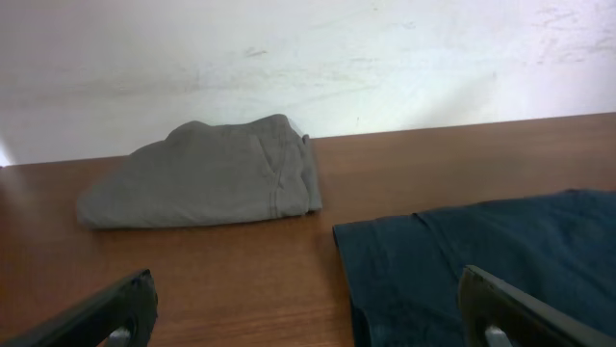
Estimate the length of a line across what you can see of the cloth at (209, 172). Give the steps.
Physical size: about 31.2 cm
Endpoints: (99, 181), (314, 164)
Size in the image = sqrt((314 - 99)^2 + (181 - 164)^2) = 216 px
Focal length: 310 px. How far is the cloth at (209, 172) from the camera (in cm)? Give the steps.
Distance from the camera = focal length * physical size / size in the image = 310 * 31.2 / 216 = 44.8 cm
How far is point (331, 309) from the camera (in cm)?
28.9
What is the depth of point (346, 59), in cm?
57.0
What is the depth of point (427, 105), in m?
0.622
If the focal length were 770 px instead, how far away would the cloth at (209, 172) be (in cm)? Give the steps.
Distance from the camera = focal length * physical size / size in the image = 770 * 31.2 / 216 = 111.2 cm
